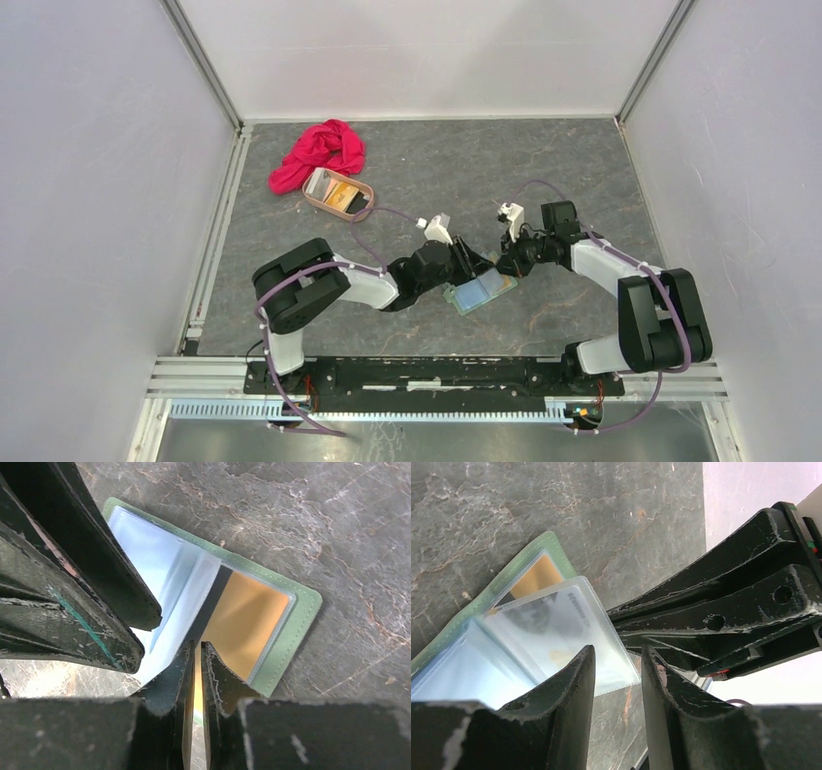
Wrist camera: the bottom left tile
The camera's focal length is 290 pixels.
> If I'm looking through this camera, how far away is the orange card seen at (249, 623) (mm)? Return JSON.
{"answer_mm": 165}
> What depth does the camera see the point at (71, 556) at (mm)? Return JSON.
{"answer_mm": 119}
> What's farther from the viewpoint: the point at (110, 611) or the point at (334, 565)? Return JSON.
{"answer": "point at (334, 565)"}
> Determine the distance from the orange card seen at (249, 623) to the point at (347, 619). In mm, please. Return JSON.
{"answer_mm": 52}
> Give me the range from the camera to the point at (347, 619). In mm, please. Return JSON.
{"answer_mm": 156}
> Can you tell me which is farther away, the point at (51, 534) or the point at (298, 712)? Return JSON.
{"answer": "point at (51, 534)"}
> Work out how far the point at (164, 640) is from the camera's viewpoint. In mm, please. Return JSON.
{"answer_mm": 184}
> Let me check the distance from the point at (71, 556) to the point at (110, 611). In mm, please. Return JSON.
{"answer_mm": 38}
